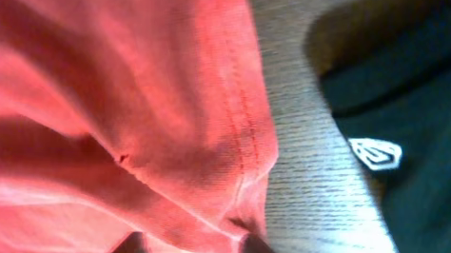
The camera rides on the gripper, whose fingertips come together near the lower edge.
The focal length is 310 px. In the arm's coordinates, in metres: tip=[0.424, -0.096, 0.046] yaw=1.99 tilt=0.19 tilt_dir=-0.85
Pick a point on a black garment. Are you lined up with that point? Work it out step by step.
Black garment: pixel (416, 98)
Going straight down, the gripper lands at: (209, 174)
Offset right in the image ≈ 0.065 m
Offset up in the image ≈ 0.041 m
Image right, in the arm's axes = (cos(yaw), sin(yaw)) = (cos(1.99), sin(1.99)) = (-0.407, 0.913)
Image up, in the arm's axes = (-sin(yaw), cos(yaw)) = (-0.913, -0.407)
Move = offset right · image right + offset up · image up = 0.065 · (-0.407, 0.913) + 0.041 · (-0.913, -0.407) = (-0.064, 0.043) m
New position = tip + move = (0.424, -0.096) + (-0.064, 0.043) = (0.360, -0.053) m
Length of the move = √((-0.064)² + 0.043²) = 0.077 m
Lined up (within 0.02 m)? 0.077 ≥ 0.02, so no
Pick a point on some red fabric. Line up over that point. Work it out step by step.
Red fabric: pixel (82, 125)
Going straight down, the gripper lands at: (209, 174)
Offset right in the image ≈ -0.058 m
Offset up in the image ≈ 0.016 m
Image right, in the arm's axes = (cos(yaw), sin(yaw)) = (cos(1.99), sin(1.99)) = (-0.407, 0.913)
Image up, in the arm's axes = (-sin(yaw), cos(yaw)) = (-0.913, -0.407)
Move = offset right · image right + offset up · image up = -0.058 · (-0.407, 0.913) + 0.016 · (-0.913, -0.407) = (0.009, -0.059) m
New position = tip + move = (0.424, -0.096) + (0.009, -0.059) = (0.433, -0.155) m
Length of the move = √(0.009² + (-0.059)²) = 0.060 m
Lined up before moving (within 0.02 m)? 0.060 ≥ 0.02, so no
